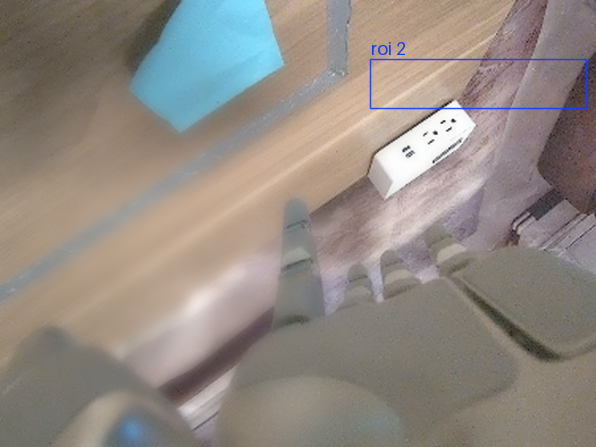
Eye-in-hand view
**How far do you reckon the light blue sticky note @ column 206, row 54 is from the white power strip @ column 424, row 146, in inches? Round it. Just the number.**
15

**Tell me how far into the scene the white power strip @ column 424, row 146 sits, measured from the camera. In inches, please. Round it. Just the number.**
19

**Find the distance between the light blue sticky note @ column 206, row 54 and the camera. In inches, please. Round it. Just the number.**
7

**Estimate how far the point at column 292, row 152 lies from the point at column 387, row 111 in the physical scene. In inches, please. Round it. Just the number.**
5

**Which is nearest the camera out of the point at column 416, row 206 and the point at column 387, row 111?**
point at column 387, row 111

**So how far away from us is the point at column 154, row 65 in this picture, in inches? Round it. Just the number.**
7

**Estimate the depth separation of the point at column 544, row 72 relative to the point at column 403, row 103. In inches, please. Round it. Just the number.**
4

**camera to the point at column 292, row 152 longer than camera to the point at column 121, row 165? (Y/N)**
Y

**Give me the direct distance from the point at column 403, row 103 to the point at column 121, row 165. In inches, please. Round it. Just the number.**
12

